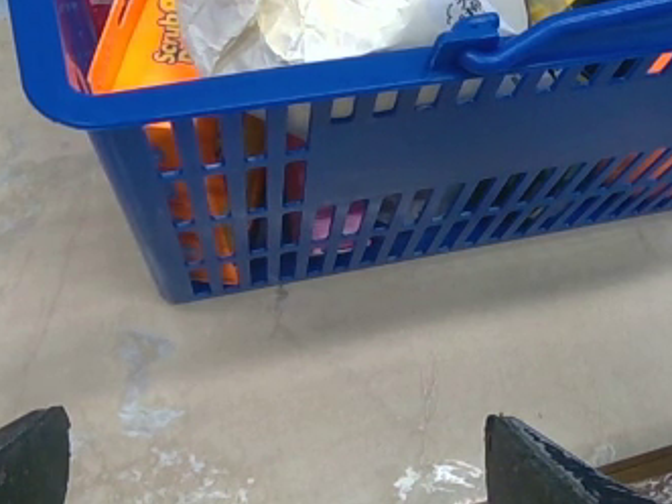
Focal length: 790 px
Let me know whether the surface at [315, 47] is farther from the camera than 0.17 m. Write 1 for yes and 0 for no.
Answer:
1
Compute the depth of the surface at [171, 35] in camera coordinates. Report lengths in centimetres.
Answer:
33.5
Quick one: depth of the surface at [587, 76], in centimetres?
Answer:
31.0
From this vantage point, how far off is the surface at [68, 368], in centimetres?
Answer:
39.8
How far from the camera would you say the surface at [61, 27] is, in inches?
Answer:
10.1
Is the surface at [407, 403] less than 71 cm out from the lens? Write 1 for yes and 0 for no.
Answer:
1
